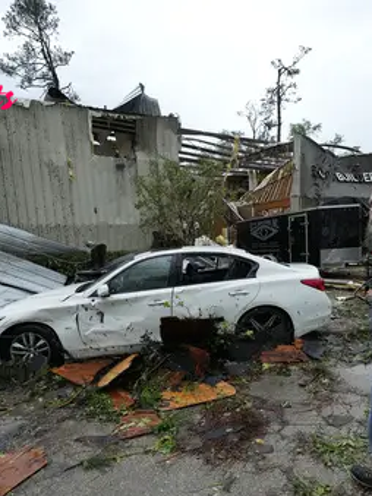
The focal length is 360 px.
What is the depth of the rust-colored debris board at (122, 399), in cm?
368.5
